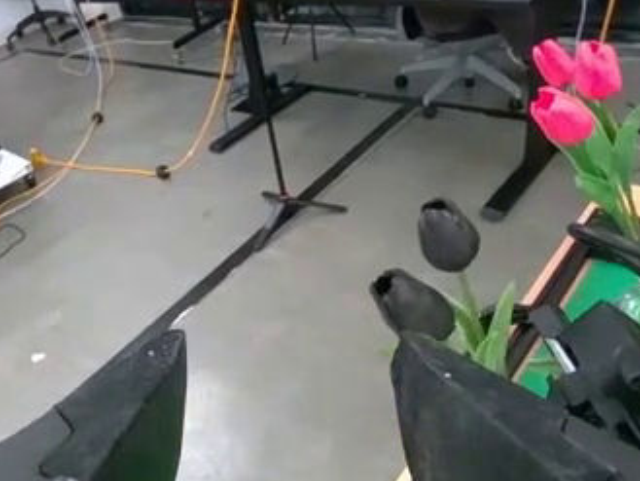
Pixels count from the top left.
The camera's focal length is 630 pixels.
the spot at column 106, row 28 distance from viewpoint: 475 cm
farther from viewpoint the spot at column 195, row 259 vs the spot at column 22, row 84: The spot at column 22, row 84
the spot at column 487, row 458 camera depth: 8 cm
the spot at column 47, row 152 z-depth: 318 cm
